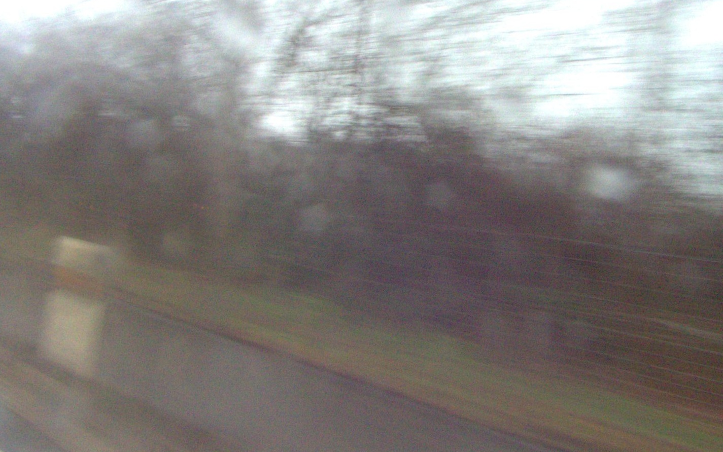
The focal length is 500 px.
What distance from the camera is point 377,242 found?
9392mm

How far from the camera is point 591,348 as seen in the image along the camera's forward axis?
7.36 metres

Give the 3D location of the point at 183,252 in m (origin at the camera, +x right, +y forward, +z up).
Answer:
(-3.91, 11.54, -0.58)

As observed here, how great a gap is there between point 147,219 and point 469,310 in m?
9.44

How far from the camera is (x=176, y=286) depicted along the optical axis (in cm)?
990

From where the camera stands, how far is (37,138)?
1636 cm

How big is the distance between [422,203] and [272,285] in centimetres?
355

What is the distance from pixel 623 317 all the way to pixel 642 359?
992 millimetres

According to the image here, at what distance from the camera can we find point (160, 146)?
14467mm

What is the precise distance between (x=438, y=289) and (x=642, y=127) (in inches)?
155

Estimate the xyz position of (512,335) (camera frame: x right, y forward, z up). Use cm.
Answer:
(251, 811, -175)

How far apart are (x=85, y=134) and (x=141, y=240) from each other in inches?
110

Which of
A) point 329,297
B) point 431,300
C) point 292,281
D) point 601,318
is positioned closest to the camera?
point 601,318

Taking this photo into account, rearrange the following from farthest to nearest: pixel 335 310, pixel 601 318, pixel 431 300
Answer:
1. pixel 335 310
2. pixel 431 300
3. pixel 601 318

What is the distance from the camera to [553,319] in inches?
323

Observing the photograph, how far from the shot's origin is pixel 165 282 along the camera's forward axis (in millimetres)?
10237

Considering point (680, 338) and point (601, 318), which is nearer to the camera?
point (680, 338)

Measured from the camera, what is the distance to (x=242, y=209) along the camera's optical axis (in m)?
13.4

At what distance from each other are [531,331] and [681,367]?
2.43 meters

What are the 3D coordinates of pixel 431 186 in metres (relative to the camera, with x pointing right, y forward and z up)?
(1.34, 9.45, 0.73)

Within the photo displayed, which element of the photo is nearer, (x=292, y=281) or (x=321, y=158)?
(x=321, y=158)

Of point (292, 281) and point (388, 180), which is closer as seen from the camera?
point (388, 180)

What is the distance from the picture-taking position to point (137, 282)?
9.71 meters
